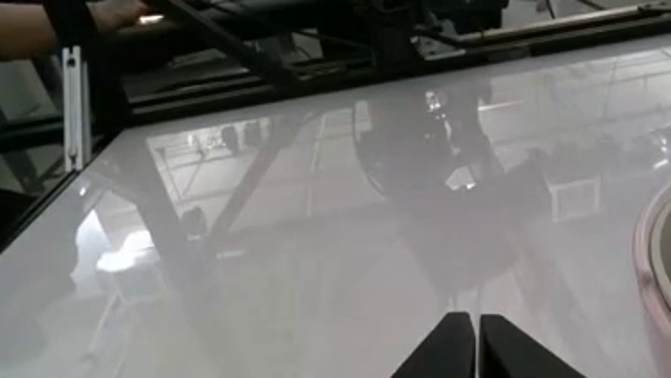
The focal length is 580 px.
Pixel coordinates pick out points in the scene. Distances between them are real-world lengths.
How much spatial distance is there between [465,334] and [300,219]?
365 millimetres

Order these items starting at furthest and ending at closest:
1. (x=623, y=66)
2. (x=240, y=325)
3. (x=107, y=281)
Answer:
(x=623, y=66)
(x=107, y=281)
(x=240, y=325)

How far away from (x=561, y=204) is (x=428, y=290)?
0.126 meters

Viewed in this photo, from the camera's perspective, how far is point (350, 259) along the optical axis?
38.2 cm

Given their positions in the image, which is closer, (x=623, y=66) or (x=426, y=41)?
(x=623, y=66)

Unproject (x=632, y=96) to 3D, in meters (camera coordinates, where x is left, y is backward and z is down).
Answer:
(-0.288, -0.534, -0.091)

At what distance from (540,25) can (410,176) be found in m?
0.412

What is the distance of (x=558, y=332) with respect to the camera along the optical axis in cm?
27.2

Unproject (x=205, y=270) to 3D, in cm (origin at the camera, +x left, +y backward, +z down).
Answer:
(8.9, -41.3, 5.8)

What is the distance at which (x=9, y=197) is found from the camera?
2.078ft

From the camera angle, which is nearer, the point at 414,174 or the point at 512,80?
the point at 414,174

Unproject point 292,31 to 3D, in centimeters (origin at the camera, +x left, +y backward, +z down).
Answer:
(7.7, -113.0, -29.4)

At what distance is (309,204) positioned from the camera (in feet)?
1.548

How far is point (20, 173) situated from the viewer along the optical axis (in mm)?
710

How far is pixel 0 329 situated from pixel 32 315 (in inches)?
0.77

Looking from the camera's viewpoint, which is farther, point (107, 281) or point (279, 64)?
point (279, 64)

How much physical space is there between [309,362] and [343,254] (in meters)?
0.105

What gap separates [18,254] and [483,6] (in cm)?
44.9

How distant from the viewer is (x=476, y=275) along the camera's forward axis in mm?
332

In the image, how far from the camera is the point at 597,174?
16.24 inches

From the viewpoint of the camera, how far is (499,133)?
518 mm

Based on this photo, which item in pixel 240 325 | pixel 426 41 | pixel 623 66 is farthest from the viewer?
pixel 426 41

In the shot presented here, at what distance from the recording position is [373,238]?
15.73 inches
